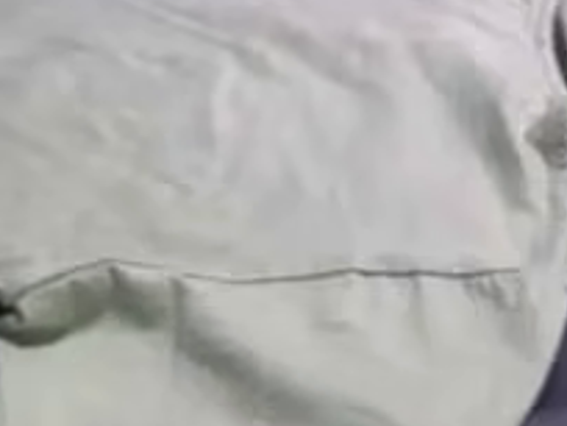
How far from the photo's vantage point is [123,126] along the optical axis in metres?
0.42

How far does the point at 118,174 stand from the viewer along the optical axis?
1.282ft

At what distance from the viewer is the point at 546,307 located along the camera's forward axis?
0.29 meters

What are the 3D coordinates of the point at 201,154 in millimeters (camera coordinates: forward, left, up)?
(397, 32, 24)

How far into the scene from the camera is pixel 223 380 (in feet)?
0.95

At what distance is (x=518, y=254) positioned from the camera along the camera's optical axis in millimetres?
316

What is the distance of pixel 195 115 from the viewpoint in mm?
424

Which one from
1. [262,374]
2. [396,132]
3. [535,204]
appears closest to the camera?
[262,374]

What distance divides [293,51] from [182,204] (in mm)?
132

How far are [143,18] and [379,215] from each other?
23.3 cm

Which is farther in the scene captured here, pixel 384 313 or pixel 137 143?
pixel 137 143

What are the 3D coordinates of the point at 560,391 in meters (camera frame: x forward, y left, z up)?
(0.269, -0.085, -0.054)

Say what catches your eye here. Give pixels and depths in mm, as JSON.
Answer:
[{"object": "shirt", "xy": [154, 129], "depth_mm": 419}]

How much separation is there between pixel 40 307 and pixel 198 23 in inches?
9.07

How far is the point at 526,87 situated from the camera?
39.4 centimetres

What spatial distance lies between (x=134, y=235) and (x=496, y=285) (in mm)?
136

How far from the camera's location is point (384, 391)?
27.3cm

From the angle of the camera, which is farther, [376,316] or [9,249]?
[9,249]
